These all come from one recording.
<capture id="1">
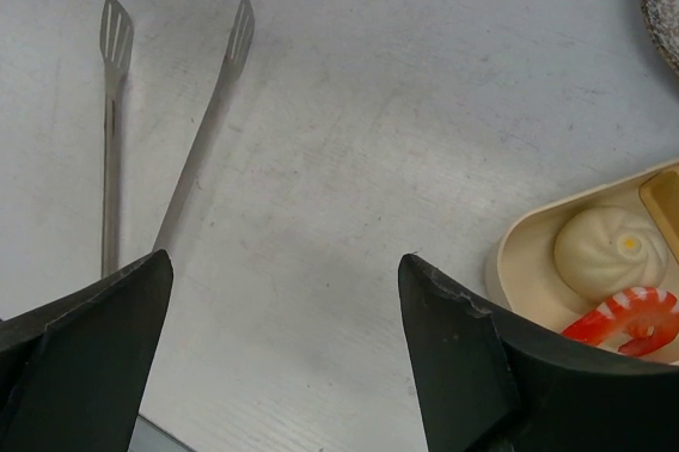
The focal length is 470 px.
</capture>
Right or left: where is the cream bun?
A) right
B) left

A

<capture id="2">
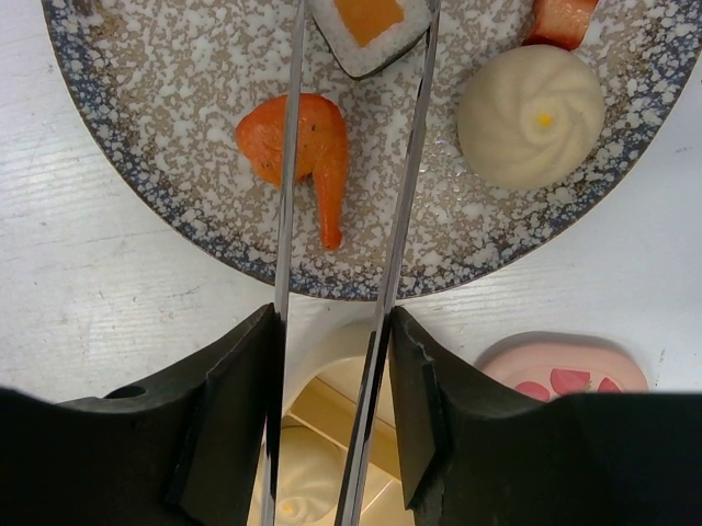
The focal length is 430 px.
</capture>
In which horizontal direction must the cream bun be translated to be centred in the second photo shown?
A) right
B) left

B

